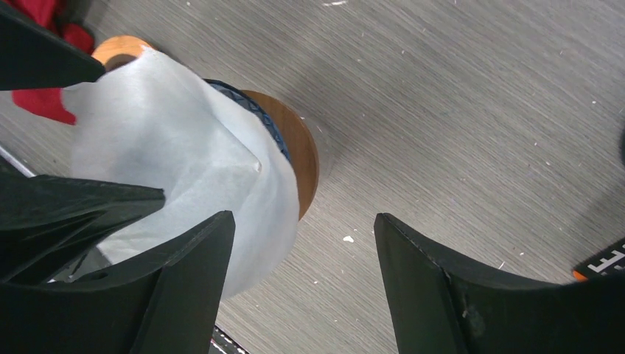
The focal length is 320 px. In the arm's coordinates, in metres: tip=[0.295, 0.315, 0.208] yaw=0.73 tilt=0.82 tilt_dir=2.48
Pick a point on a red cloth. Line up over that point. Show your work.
Red cloth: at (40, 101)
Where the gripper would land: (338, 185)
Error right in the image: about -0.317 m
Error up in the image: about 0.089 m
Image right, in the arm's axes = (cos(yaw), sin(yaw)) = (cos(0.73), sin(0.73)) = (0.745, 0.667)
Image up, in the arm's axes = (-sin(yaw), cos(yaw)) = (-0.667, 0.745)
Move = error right * image right + error up * image up = -0.317 * (0.745, 0.667) + 0.089 * (-0.667, 0.745) = (-0.296, -0.145) m
Target = tip + move = (0.295, 0.315) + (-0.296, -0.145) = (-0.001, 0.170) m
Distance to move = sqrt((-0.296)^2 + (-0.145)^2) = 0.330 m
Lined up before moving (within 0.02 m)? 0.330 >= 0.02, so no
